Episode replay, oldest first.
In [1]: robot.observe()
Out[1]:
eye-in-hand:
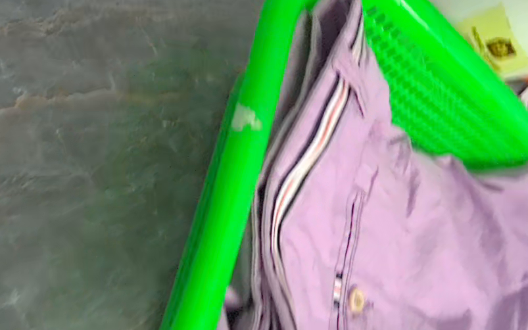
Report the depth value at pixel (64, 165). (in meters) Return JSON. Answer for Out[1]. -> {"result_m": 0.234}
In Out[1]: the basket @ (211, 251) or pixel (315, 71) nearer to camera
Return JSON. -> {"result": "basket @ (211, 251)"}
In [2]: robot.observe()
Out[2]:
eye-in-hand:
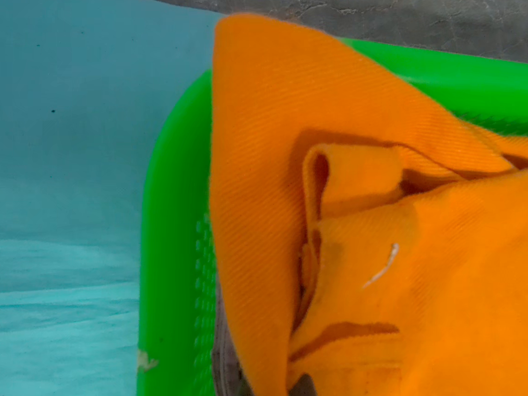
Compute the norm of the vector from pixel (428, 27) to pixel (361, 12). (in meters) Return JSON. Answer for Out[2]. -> {"result_m": 0.054}
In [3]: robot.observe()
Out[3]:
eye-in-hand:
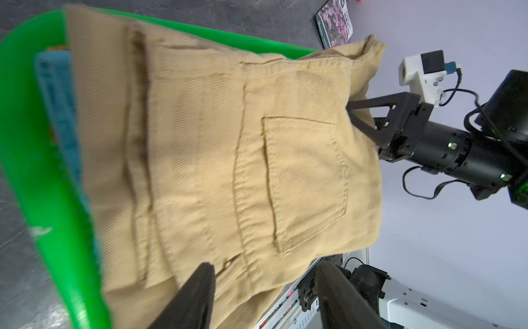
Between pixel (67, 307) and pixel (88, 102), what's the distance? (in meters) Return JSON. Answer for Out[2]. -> {"result_m": 0.108}
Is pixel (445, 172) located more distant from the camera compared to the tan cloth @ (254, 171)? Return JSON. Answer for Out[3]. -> {"result": true}
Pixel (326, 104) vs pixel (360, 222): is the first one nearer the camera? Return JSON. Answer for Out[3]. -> {"result": true}
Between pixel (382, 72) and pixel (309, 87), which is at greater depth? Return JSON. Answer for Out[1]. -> {"result": "pixel (382, 72)"}
